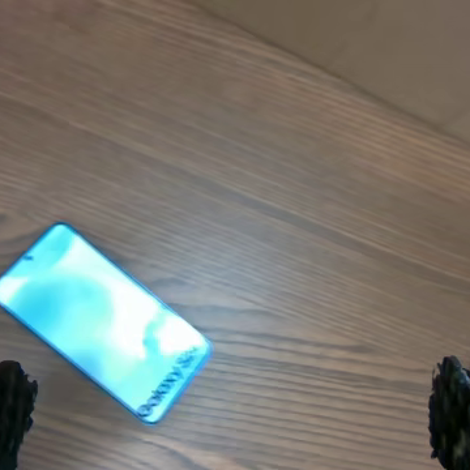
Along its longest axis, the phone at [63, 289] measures 157 millimetres.
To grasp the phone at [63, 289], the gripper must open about 74 millimetres.
